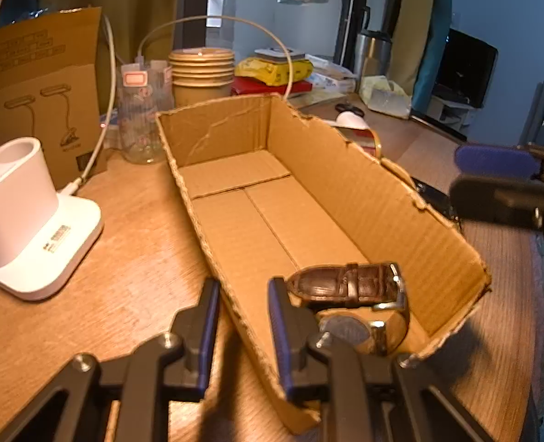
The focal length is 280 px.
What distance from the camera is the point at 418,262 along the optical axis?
16.6 cm

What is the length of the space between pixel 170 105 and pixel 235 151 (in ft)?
0.278

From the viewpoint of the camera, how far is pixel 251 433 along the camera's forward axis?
11.2 centimetres

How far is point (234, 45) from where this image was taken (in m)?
2.075

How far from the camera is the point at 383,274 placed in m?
0.111

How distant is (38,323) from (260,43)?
270.2 centimetres

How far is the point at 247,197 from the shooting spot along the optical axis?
0.247 m

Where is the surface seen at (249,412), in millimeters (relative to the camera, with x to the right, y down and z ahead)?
(-9, 98, 121)

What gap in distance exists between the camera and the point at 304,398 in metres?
0.070

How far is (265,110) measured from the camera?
0.917ft

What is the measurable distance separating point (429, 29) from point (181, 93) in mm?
1170

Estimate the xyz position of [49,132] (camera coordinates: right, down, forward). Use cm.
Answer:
(-20.1, -8.1, 18.8)

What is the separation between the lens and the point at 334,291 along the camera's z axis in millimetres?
108

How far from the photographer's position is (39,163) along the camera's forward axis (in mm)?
156

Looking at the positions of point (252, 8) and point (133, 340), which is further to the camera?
point (252, 8)

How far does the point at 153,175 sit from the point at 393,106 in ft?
1.588

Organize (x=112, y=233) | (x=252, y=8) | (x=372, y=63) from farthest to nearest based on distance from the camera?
(x=252, y=8) → (x=372, y=63) → (x=112, y=233)

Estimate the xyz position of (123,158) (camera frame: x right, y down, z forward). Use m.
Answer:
(-0.165, -0.071, 0.280)

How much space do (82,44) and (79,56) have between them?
0.012m

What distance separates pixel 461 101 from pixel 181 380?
1.714m

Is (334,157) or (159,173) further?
(159,173)

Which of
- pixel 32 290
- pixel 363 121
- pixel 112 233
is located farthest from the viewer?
pixel 363 121
